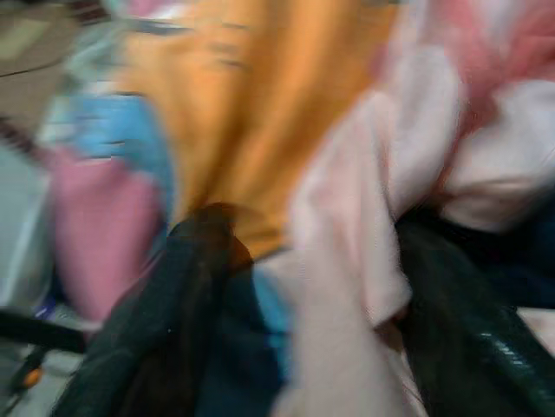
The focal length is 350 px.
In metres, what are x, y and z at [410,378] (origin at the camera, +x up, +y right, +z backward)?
(-0.034, 0.027, -0.072)

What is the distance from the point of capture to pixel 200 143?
102 mm

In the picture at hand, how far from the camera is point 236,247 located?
10.2 centimetres

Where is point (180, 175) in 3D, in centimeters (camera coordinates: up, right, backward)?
(1.0, -3.0, -10.5)

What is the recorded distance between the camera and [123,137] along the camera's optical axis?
0.375ft

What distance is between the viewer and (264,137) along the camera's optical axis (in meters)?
0.10

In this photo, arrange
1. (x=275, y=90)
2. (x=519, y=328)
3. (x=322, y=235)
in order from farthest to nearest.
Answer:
(x=275, y=90), (x=322, y=235), (x=519, y=328)

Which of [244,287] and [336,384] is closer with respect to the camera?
[336,384]

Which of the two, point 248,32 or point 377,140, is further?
point 248,32

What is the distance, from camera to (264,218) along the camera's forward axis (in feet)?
0.35

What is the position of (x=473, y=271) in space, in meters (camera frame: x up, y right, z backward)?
(-0.012, 0.038, -0.068)

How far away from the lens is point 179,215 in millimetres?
106

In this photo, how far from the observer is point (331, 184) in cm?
9.0

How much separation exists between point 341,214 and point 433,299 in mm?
28

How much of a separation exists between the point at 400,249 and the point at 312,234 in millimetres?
21

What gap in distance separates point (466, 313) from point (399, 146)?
0.129ft

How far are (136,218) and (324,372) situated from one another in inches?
2.81

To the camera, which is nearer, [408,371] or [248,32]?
[408,371]

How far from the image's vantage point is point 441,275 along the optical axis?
0.219ft

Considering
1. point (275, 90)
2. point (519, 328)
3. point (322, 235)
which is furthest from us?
point (275, 90)

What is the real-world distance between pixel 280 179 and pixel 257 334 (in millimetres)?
44

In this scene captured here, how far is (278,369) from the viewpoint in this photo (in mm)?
87

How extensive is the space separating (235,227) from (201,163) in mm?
21
